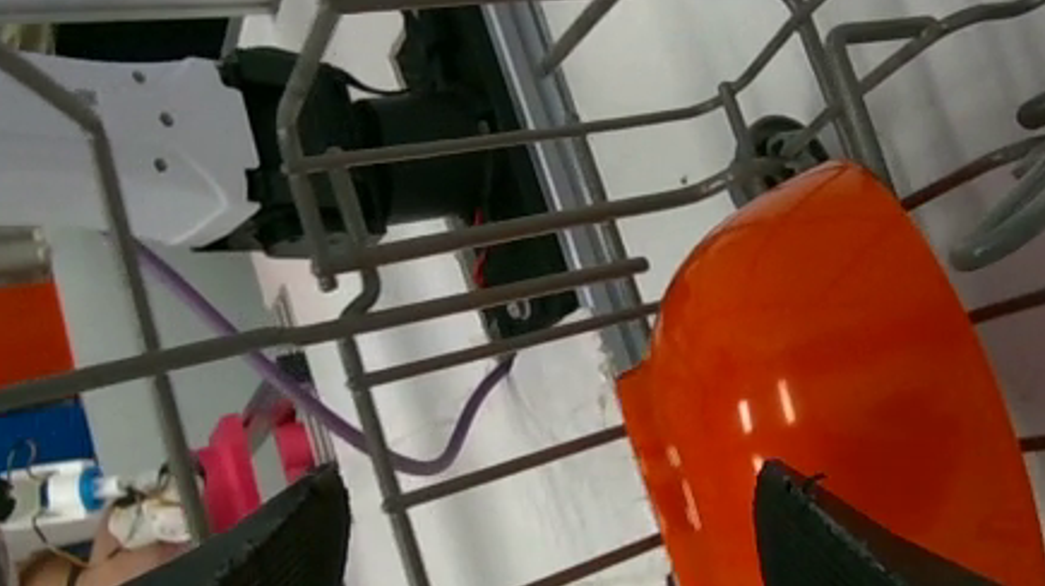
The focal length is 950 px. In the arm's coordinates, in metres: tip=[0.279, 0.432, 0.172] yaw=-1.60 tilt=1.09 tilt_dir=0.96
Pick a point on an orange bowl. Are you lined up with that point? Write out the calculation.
Orange bowl: pixel (846, 371)
Spot straight below the gripper: (732, 399)
Gap right in the picture ≈ 0.015 m
Gap up in the picture ≈ 0.008 m
Picture right, in the arm's axes = (cos(yaw), sin(yaw)) = (cos(-1.60), sin(-1.60)) = (-0.029, -1.000)
Picture up, in the arm's axes = (-sin(yaw), cos(yaw)) = (1.000, -0.029)
Move = gap right × picture right + gap up × picture up = 0.015 × (-0.029, -1.000) + 0.008 × (1.000, -0.029) = (0.008, -0.015) m
New position = tip + move = (0.279, 0.432) + (0.008, -0.015) = (0.287, 0.417) m
Length of the move = √(0.008² + (-0.015)²) = 0.017 m
Lined up (within 0.02 m)? 0.017 < 0.02, so yes
